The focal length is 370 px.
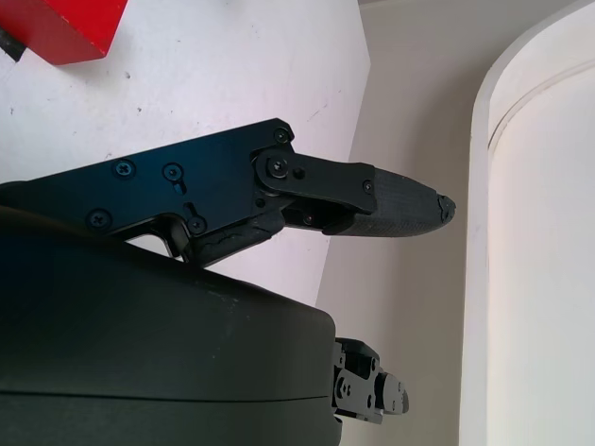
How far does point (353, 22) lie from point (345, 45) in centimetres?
9.1

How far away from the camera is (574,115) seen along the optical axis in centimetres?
78.7

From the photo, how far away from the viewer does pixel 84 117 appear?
0.834 feet

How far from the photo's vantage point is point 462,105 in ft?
2.798

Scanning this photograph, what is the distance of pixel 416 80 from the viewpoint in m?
0.908

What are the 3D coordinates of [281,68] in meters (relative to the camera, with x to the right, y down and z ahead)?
(-0.022, -0.214, 0.514)

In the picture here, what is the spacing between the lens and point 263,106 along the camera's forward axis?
0.474m

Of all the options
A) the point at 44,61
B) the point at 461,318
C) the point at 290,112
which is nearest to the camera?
the point at 44,61

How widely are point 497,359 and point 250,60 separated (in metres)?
0.634

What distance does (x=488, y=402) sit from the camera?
628mm

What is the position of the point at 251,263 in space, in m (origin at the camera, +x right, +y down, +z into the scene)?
(-0.059, 0.052, 0.480)

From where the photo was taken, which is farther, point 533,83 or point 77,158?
point 533,83

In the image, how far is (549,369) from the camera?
0.612 meters

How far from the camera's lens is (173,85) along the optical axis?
0.329 metres

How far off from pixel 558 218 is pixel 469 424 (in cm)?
43.4

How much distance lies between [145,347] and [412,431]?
2.266 feet

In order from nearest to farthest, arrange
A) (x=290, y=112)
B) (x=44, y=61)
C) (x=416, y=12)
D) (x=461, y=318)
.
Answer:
(x=44, y=61), (x=290, y=112), (x=461, y=318), (x=416, y=12)

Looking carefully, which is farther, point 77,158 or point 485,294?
point 485,294

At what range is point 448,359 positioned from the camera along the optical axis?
0.650 meters

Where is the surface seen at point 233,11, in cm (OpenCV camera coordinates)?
(-6.9, -23.0, 40.2)

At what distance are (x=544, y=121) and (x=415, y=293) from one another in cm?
49.8

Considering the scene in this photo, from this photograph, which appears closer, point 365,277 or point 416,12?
point 365,277

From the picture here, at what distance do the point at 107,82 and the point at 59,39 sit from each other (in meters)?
0.063
